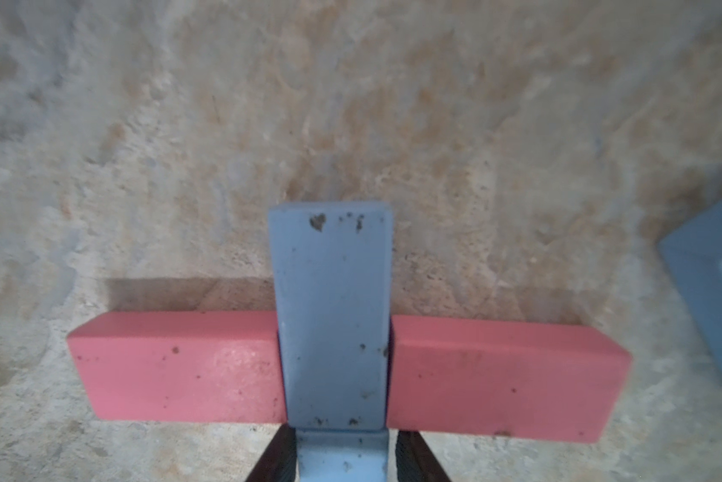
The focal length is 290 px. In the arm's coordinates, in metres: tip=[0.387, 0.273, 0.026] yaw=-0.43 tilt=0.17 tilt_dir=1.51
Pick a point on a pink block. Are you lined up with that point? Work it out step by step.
Pink block: pixel (516, 379)
Going straight down, the gripper lands at: (346, 434)
Error right in the image ~ 0.046 m
Error up in the image ~ 0.029 m
Image right, in the arm's axes = (cos(yaw), sin(yaw)) = (cos(-0.43), sin(-0.43)) = (0.909, -0.417)
Image up, in the arm's axes = (-sin(yaw), cos(yaw)) = (0.417, 0.909)
Move = error right * image right + error up * image up = 0.046 * (0.909, -0.417) + 0.029 * (0.417, 0.909) = (0.054, 0.007) m
New position = tip + move = (0.387, 0.273) + (0.054, 0.007) = (0.441, 0.280) m
Distance to move = sqrt(0.054**2 + 0.007**2) = 0.054 m
Lined up (within 0.02 m)? 0.054 >= 0.02, so no
